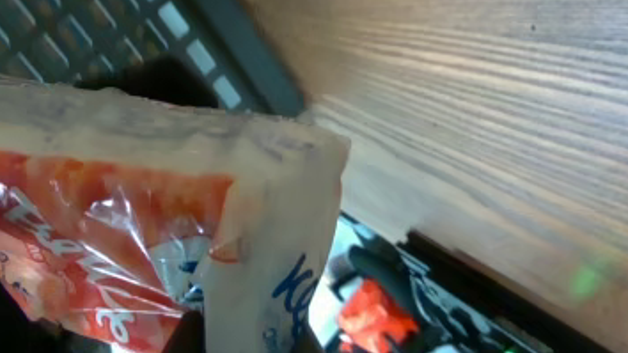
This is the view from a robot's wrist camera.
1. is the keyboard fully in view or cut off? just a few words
cut off by the frame
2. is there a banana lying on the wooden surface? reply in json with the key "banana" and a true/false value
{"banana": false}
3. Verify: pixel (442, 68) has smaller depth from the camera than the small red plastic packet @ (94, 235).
No
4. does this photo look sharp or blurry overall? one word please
blurry
